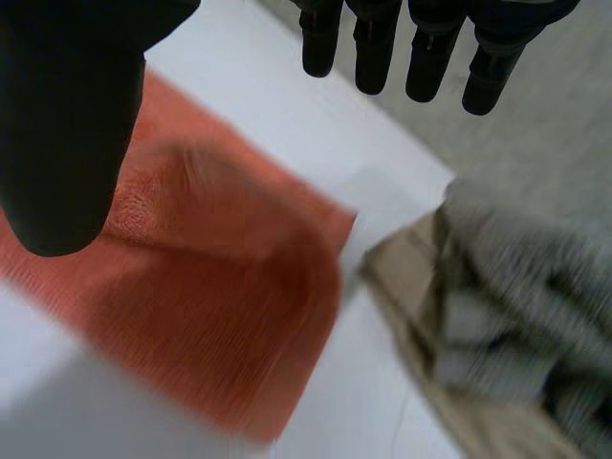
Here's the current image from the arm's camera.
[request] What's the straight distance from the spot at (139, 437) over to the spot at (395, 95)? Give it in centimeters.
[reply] 57.5 cm.
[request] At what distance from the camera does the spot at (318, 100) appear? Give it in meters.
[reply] 0.471 m.
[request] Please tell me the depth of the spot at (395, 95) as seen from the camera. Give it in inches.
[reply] 23.3 in.
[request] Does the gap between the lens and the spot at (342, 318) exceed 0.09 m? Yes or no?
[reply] Yes.
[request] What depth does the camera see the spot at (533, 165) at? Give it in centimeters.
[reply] 54.9 cm.
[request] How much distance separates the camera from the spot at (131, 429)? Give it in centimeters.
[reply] 13.8 cm.
